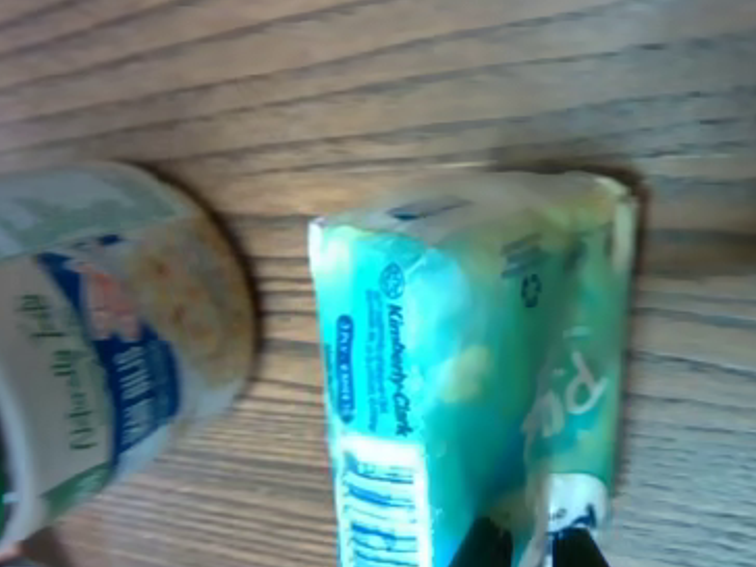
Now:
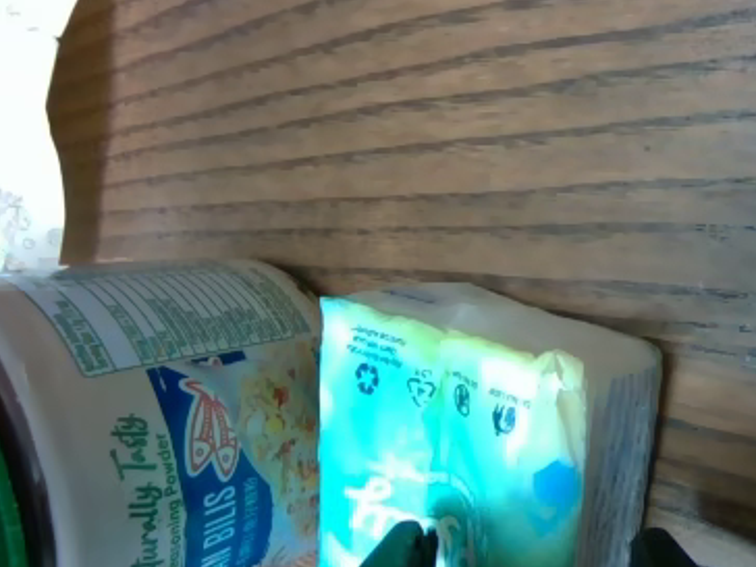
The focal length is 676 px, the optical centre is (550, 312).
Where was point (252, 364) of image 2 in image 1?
[131, 244]
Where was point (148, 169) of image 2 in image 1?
out of view
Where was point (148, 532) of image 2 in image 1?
[74, 387]
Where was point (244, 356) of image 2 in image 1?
[121, 238]
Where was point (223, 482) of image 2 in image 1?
[128, 344]
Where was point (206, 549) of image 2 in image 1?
[127, 400]
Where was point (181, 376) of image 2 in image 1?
[66, 259]
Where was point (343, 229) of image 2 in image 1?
[186, 119]
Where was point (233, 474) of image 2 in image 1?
[140, 337]
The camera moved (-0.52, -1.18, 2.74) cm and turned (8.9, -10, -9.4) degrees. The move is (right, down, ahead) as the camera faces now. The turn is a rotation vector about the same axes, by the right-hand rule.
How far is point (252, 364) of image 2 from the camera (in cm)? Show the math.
Match in image 1: (131, 244)
Lens distortion: small
Without the rotation = (131, 244) rotated by (-8.9, 10, 9.4) degrees = (289, 298)
Parallax in y = 298 − 364 = -66 px
Pixels from centre = 298 − 312 = -14 px
Depth = (focal length × move down − pixels from centre × move ahead) ÷ parallax = (676 × (-1.18) − (-14) × 2.74) ÷ (-66) = (-797.68 − (-38.36)) ÷ (-66) = -759.32 ÷ (-66) = 11.5 cm
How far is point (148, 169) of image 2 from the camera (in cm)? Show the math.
Match in image 1: out of view, so can't triangulate
Estimated depth ≈ 16.4 cm
